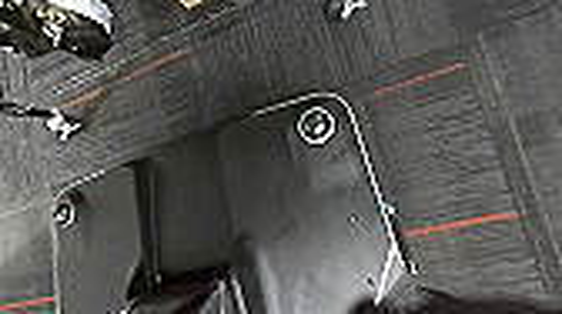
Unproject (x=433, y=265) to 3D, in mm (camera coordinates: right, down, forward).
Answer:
(350, 232, 634)

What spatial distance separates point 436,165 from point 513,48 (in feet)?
0.918

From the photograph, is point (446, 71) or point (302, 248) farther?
point (446, 71)

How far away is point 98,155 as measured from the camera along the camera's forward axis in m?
0.913

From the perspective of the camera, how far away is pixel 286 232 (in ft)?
1.442

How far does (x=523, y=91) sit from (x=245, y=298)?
0.665 meters

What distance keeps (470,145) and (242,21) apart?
0.625 meters

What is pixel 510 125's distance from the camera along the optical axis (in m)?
0.593

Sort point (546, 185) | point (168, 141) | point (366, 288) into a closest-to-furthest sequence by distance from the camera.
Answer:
1. point (366, 288)
2. point (546, 185)
3. point (168, 141)

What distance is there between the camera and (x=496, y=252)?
599 millimetres

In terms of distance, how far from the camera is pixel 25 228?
1.003 metres

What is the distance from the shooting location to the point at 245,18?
30.59 inches

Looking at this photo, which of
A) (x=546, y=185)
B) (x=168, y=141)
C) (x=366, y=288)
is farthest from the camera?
(x=168, y=141)

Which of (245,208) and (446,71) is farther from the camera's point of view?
(446,71)

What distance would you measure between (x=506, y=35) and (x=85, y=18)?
859mm

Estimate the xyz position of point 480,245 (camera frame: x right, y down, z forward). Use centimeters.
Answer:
(43.4, 18.1, 60.7)

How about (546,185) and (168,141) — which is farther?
(168,141)

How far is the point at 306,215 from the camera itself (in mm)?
432

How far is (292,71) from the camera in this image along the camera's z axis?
0.735 meters

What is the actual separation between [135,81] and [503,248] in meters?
1.024

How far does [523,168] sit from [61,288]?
0.956 metres

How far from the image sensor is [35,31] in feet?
1.775

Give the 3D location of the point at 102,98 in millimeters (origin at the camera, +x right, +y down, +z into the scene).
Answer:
(-539, -193, 917)
